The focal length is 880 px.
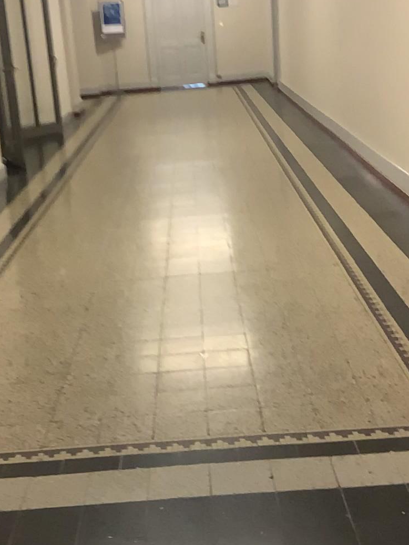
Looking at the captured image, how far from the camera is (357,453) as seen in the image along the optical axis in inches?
119

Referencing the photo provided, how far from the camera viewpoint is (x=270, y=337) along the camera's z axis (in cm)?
413

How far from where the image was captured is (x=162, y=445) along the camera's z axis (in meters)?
3.16

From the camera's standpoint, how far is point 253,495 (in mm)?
2829

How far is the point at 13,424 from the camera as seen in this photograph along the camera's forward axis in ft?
11.1

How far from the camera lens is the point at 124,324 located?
4.36m

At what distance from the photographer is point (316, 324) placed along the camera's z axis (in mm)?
4262
